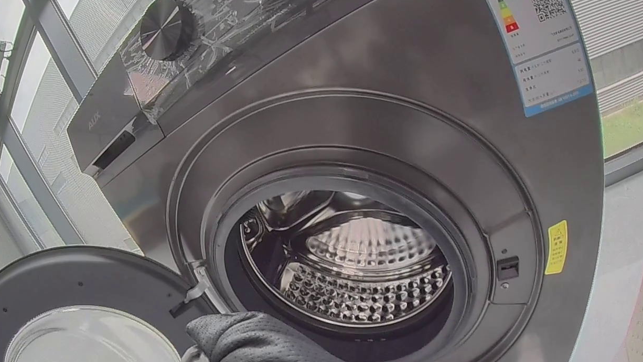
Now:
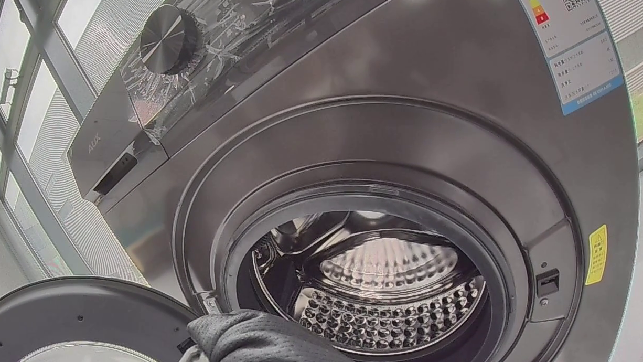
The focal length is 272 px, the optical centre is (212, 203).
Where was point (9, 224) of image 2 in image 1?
[3, 197]
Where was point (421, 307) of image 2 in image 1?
[400, 285]
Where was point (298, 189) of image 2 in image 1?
[283, 168]
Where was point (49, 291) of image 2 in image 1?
[50, 260]
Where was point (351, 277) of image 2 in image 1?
[335, 254]
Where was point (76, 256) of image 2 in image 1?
[69, 227]
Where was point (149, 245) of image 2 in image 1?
[145, 217]
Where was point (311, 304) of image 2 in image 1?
[296, 277]
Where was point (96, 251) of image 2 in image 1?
[89, 222]
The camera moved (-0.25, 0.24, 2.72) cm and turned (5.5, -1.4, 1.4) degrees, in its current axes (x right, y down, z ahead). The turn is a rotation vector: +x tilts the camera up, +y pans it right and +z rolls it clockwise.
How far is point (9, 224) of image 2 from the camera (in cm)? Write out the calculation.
In image 1: (3, 197)
Lens distortion: too large to triangulate
Depth ≈ 313.3 cm
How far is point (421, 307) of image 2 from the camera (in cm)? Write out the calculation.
In image 1: (400, 285)
Lens distortion: too large to triangulate
Depth ≈ 44.0 cm
